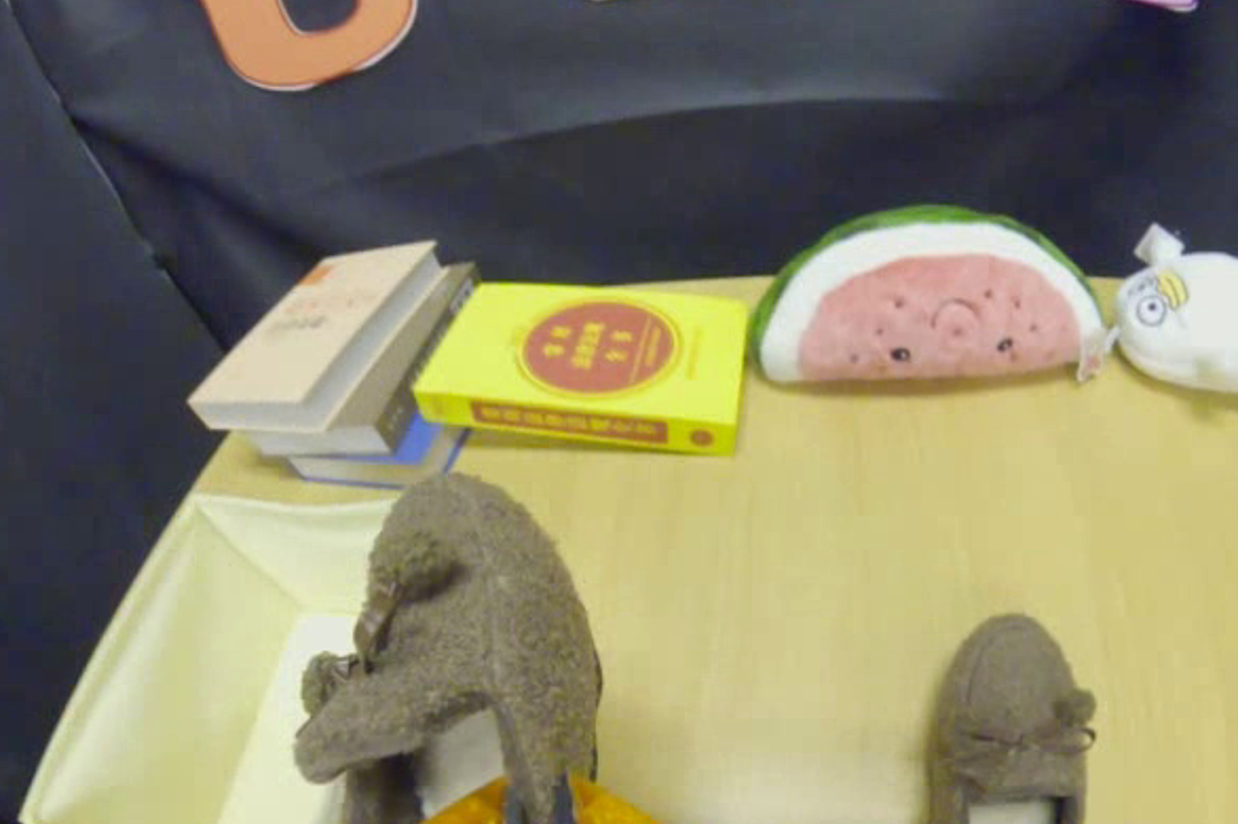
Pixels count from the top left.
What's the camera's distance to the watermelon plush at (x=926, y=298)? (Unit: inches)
Its depth is about 17.6 in.
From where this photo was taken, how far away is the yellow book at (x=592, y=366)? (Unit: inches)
Roughly 21.4 in.
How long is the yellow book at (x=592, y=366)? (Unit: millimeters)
It's 263 mm long.
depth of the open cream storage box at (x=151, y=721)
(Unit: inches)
13.0 in, roughly.
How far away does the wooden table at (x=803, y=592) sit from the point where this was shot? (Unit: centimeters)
The camera is 41.2 cm from the wooden table at (x=803, y=592).
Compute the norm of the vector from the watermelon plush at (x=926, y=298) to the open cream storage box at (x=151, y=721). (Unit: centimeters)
I'd say 62.7 cm.
